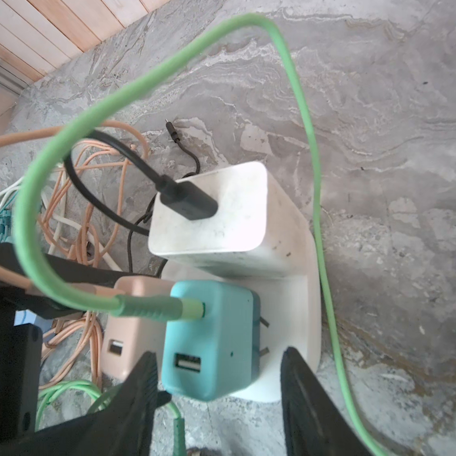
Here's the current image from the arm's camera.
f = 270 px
[request] Let's figure out how wide the teal charger at 211,361 is.
[reply] 4.2 cm
[request] The white adapter at 250,246 — depth?
[reply] 8.7 cm
